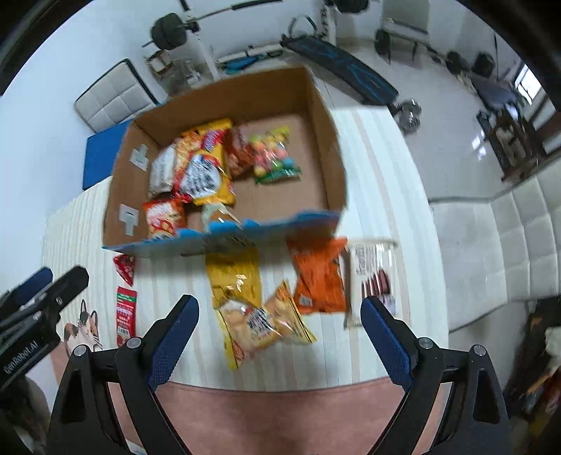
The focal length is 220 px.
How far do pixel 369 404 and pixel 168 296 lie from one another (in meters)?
0.382

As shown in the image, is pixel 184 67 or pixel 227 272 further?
pixel 184 67

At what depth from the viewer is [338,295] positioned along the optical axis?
27.2 cm

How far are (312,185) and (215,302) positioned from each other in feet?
0.759

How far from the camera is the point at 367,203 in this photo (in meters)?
0.313

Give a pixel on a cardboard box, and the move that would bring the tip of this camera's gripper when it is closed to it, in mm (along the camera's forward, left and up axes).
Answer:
(330,147), offset (122, -65, 151)

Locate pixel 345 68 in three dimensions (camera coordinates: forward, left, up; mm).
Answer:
(1105, -470, 1178)

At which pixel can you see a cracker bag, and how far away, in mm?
(261, 323), 254 mm

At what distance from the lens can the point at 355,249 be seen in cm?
27.3

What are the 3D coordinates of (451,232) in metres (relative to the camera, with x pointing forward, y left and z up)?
(0.539, -0.569, 0.016)

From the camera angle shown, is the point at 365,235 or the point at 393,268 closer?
the point at 393,268

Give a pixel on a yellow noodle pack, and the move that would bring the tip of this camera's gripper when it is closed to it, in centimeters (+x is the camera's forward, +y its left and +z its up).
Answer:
(205, 168), offset (19.1, 11.7, 14.8)

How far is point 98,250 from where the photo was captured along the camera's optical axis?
387 millimetres

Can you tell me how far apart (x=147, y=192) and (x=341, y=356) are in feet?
1.462

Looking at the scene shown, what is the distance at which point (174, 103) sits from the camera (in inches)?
11.58

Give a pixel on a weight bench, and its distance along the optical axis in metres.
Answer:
(343, 67), 1.107 metres

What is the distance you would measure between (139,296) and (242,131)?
1.170 feet

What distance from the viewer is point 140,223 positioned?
13.39 inches

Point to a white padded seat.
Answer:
(519, 245)

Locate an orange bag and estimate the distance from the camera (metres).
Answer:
(319,277), 0.269 metres

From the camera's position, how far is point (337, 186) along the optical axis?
0.774 feet

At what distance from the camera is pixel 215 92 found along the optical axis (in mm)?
292

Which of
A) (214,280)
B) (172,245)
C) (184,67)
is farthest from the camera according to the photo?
(184,67)
